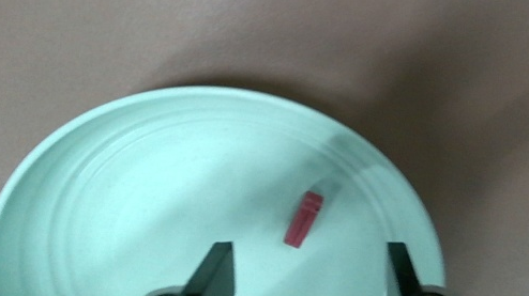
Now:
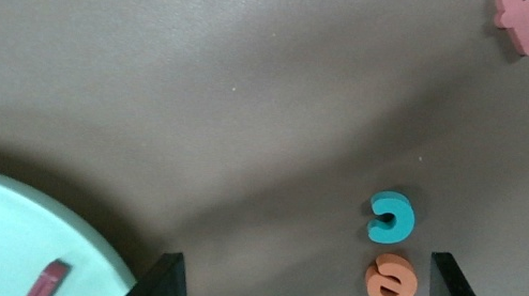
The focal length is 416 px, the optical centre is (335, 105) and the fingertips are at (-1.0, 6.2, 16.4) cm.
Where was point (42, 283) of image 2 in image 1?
[304, 216]
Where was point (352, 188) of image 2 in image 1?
out of view
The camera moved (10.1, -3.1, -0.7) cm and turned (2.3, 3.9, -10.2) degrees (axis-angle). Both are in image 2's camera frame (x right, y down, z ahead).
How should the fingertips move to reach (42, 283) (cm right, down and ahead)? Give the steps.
Same point in image 1: (304, 216)
Lens distortion: small
Corrected for the turn = (304, 216) rotated by (-2.3, -3.9, 10.2) degrees = (254, 225)
Disparity in x = 254 - 42 = 212 px
Pixels from centre = 254 - 335 = -81 px
Depth = (focal length * move right - pixels from centre * move ahead) / disparity = (416 * 10.1 - (-81) * (-0.7)) / 212 = (4201.6 - 56.7) / 212 = 4144.9 / 212 = 19.6 cm
Right of the camera ~ -14.0 cm
Down from the camera ~ 8.5 cm
Offset = (right, down, depth) - fingertips = (-14.0, 8.5, 19.6) - (-1.0, 6.2, 16.4) = (-13.0, 2.3, 3.2) cm
Between the fingers? no
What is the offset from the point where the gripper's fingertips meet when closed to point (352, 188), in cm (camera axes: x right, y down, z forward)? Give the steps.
Same point in image 1: out of view, so can't triangulate
Depth by eye ~ 19.9 cm
Right of the camera = (x - centre x) * depth / focal length = (352 - 335) * 19.9 / 416 = 0.8 cm
Down from the camera = (y - centre y) * depth / focal length = (188 - 105) * 19.9 / 416 = 4.0 cm
Offset = (right, down, depth) - fingertips = (0.8, 4.0, 19.9) - (-1.0, 6.2, 16.4) = (1.8, -2.2, 3.5) cm
Between the fingers? no
